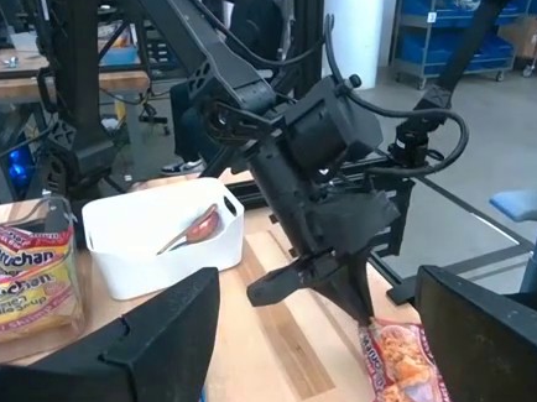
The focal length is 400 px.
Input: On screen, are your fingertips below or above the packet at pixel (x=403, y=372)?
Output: The fingertips appear above the packet at pixel (x=403, y=372) in the image.
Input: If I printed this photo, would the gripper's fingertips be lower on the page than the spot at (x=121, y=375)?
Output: No.
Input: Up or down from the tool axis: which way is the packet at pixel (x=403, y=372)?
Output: It's down.
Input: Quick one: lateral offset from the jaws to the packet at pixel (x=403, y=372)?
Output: 94 mm to the right, more or less.
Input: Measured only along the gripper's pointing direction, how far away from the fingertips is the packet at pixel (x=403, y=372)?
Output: About 195 mm, forward only.
